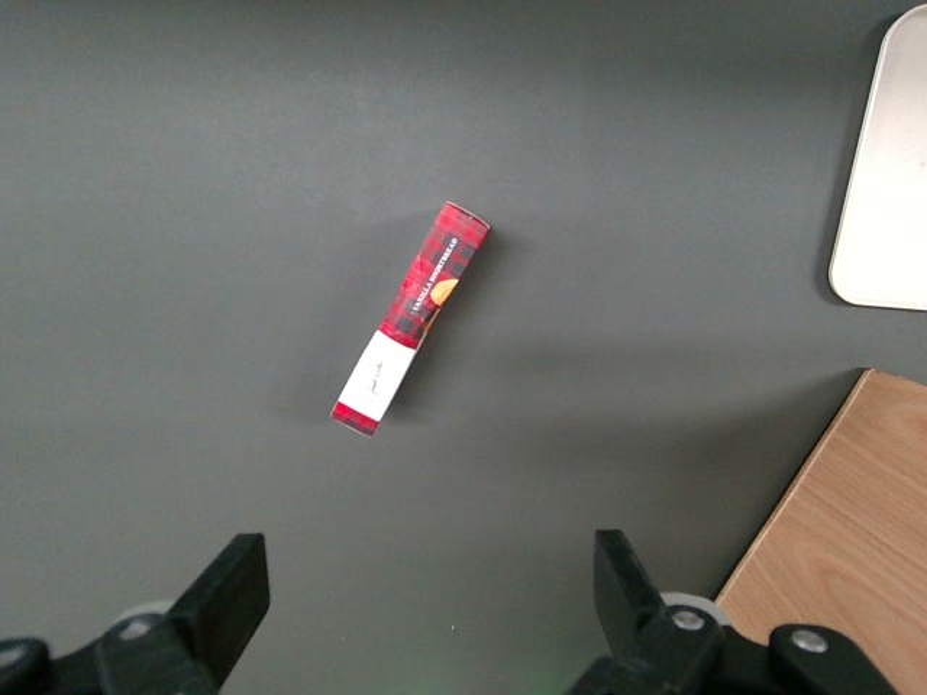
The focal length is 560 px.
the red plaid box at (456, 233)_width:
4 centimetres
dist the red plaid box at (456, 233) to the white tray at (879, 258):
43 centimetres
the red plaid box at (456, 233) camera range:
46 centimetres
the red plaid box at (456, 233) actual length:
22 centimetres
